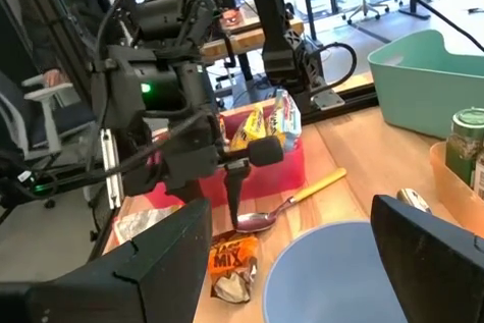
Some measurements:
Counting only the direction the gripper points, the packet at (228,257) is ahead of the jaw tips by 0.223 m.
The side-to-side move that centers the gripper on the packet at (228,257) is 0.056 m left.
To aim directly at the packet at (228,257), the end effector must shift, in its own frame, down.
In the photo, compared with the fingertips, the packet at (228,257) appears lower.
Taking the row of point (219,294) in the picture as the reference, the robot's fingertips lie above it.
